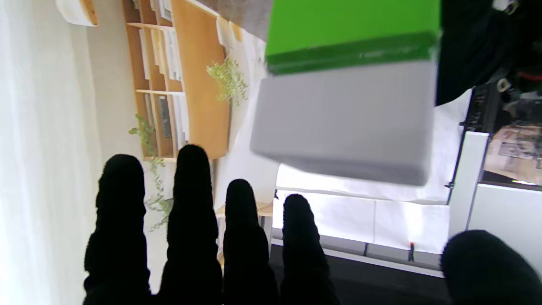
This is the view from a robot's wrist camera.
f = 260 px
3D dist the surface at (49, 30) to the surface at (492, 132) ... 4.73 m
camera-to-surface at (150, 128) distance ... 0.43 m
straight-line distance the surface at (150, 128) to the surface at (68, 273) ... 0.23 m
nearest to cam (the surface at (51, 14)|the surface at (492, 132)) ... the surface at (51, 14)
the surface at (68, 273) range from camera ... 0.31 m
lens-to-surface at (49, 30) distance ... 0.31 m
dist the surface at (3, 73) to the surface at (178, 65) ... 0.27 m
